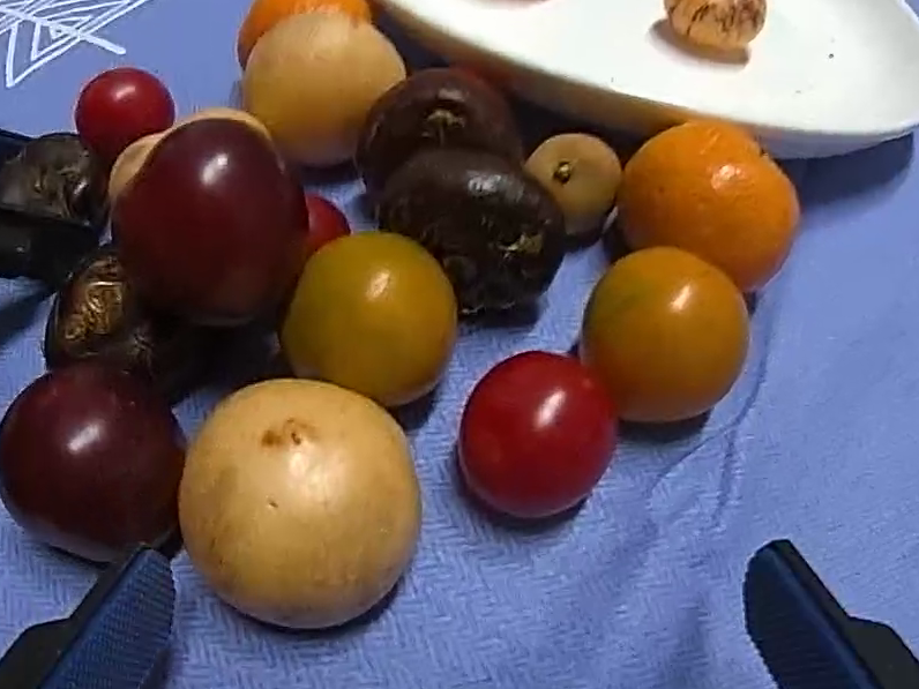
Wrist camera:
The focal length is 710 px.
- If someone slid the pale yellow round fruit at (297, 492) over to the speckled orange fruit at (701, 189), would it travel up or down in the frame?
= up
- Is the pale yellow round fruit at (297, 492) on the right-hand or left-hand side of the dark purple fruit at (477, 210) in this picture?
= left
- To place the pale yellow round fruit at (297, 492) at the dark purple fruit at (477, 210), would a person move it down or up in the picture?
= up
- Moving the pale yellow round fruit at (297, 492) toward the speckled orange fruit at (701, 189): is that a move to the left or to the right in this view?
= right
- Is the pale yellow round fruit at (297, 492) under 3 inches wide?
= Yes.
